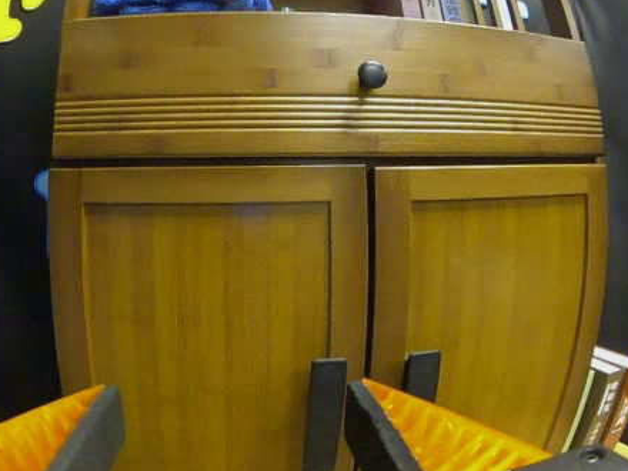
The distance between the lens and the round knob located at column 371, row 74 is 39.1 cm.
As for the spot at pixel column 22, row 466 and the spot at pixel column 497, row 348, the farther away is the spot at pixel column 497, row 348.
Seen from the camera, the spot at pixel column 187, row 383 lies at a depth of 39.6 cm.
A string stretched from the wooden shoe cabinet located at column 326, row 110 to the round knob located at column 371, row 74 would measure 5.8 cm.
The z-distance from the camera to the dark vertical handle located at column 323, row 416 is 39.5 cm.
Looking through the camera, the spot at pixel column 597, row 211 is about 45.8 cm away.
